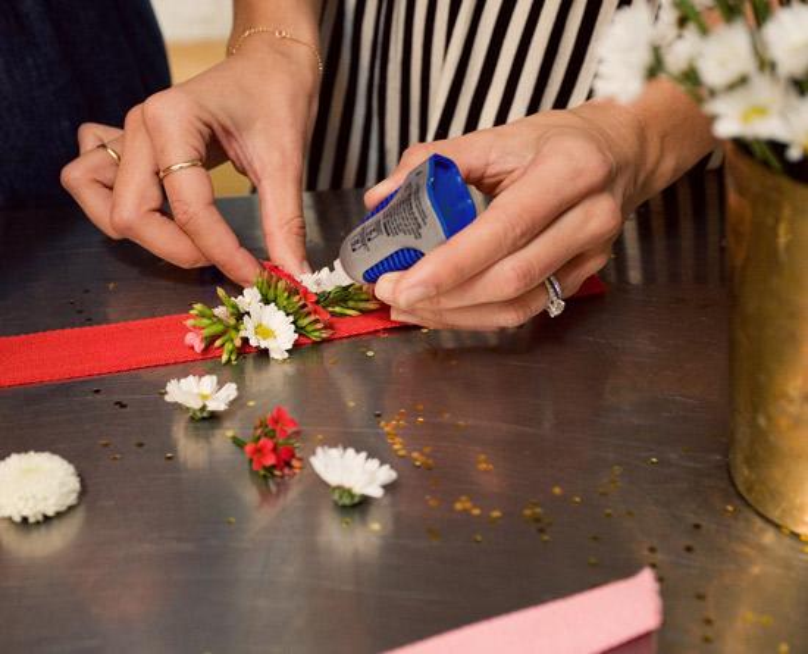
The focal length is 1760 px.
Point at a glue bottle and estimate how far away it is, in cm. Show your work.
Position in the image: (410, 221)
Edge pixels: (347, 272), (462, 180)
Size in pixels = √((462 - 347)² + (272 - 180)²) = 147 px
Real size ≈ 7.4 cm
Distance from the camera = focal length × real size / size in pixels = 1760 × 7.4 / 147 = 88.6 cm
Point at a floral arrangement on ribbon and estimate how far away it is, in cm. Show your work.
Position in the image: (276, 312)
Edge pixels: (185, 335), (369, 290)
Size in pixels = √((369 - 185)² + (335 - 290)²) = 189 px
Real size ≈ 10.1 cm
Distance from the camera = focal length × real size / size in pixels = 1760 × 10.1 / 189 = 94.1 cm
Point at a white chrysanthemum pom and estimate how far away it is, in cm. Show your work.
Position in the image: (351, 473)
Edge pixels: (309, 460), (385, 485)
Size in pixels = √((385 - 309)² + (485 - 460)²) = 80 px
Real size ≈ 3.8 cm
Distance from the camera = focal length × real size / size in pixels = 1760 × 3.8 / 80 = 83.6 cm
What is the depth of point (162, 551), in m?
0.793
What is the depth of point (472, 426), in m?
0.868
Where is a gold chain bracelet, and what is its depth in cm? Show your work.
Position in the image: (276, 36)
Edge pixels: (238, 36), (319, 52)
Size in pixels = √((319 - 238)² + (52 - 36)²) = 83 px
Real size ≈ 5.2 cm
Distance from the camera = focal length × real size / size in pixels = 1760 × 5.2 / 83 = 110.3 cm
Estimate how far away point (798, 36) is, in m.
0.649
